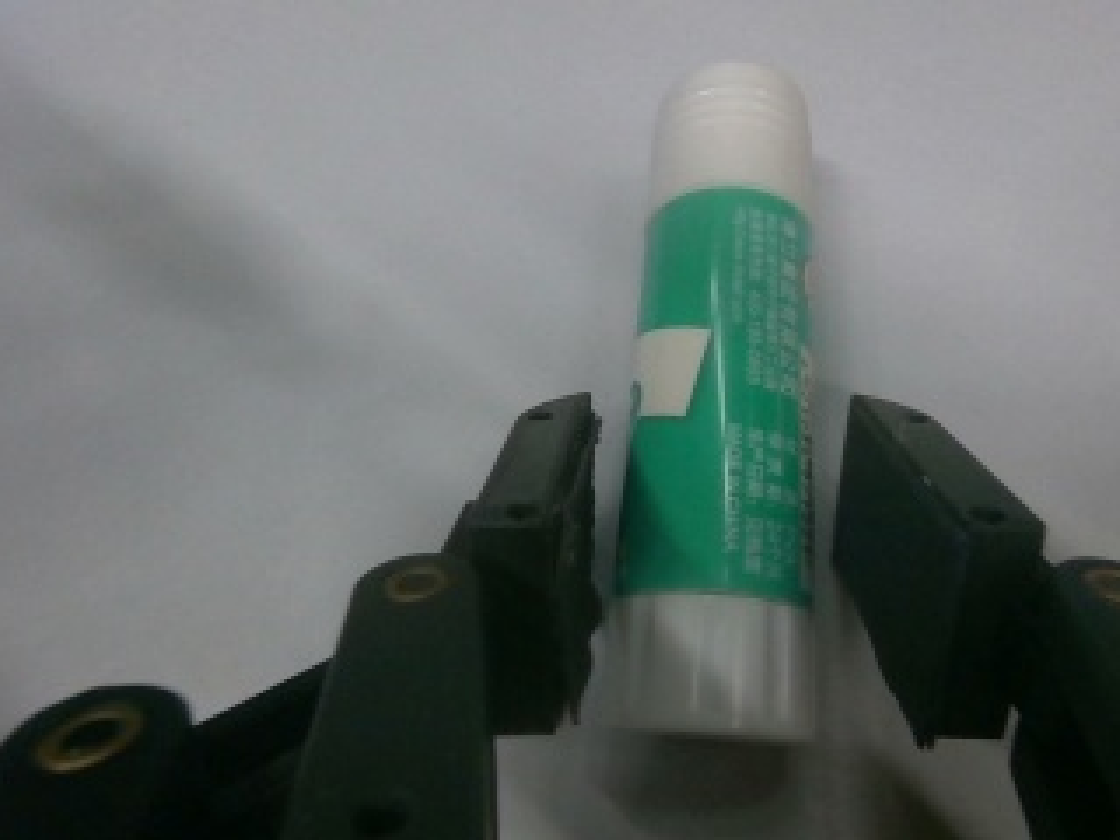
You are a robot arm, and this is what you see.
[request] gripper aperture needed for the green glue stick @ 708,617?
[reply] Roughly 2.1 cm.
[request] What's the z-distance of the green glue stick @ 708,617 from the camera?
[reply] 8.4 cm or so.
